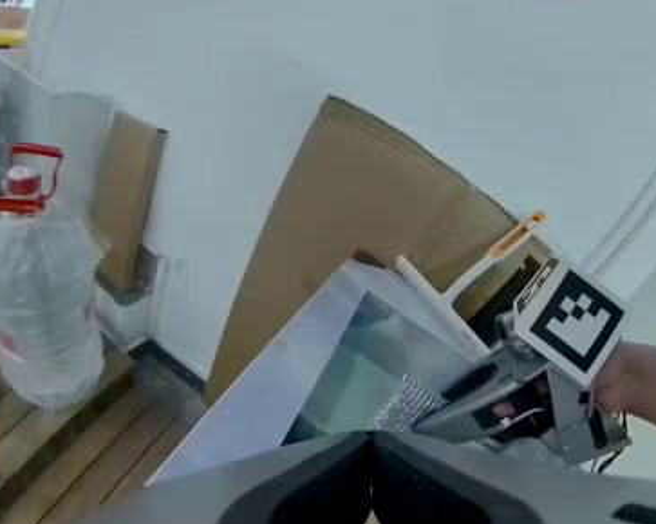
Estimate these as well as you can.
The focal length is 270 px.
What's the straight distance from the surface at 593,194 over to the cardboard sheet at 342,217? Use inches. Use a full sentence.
Taking depth into account, the surface at 593,194 and the cardboard sheet at 342,217 are 18.6 in apart.
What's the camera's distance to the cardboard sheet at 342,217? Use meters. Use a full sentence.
The range from the camera to the cardboard sheet at 342,217 is 0.514 m.
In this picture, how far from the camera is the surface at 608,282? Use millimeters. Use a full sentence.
The camera is separated from the surface at 608,282 by 366 mm.
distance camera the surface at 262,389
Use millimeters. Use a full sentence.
The camera sees the surface at 262,389 at a depth of 180 mm.
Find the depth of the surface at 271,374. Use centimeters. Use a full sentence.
The range from the camera to the surface at 271,374 is 19.4 cm.
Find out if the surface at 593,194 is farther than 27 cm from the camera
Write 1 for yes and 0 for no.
1
